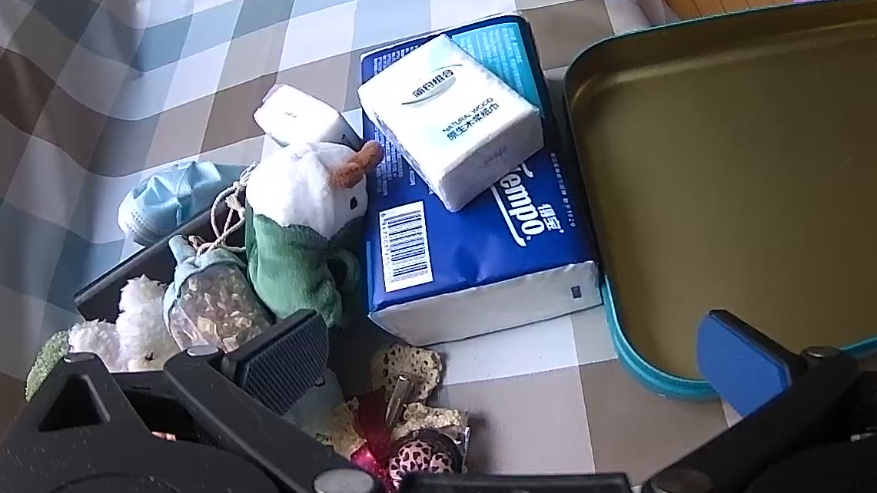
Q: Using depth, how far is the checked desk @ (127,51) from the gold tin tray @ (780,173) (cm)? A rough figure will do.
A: Estimated: 56 cm.
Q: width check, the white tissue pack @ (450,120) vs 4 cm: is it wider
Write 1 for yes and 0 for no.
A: 1
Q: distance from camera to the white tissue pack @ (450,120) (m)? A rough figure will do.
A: About 0.23 m from the camera.
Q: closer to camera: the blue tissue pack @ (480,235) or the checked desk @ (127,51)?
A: Pretty sure it's the blue tissue pack.
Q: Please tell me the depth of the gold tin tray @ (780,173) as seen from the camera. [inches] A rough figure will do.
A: Roughly 11 in.
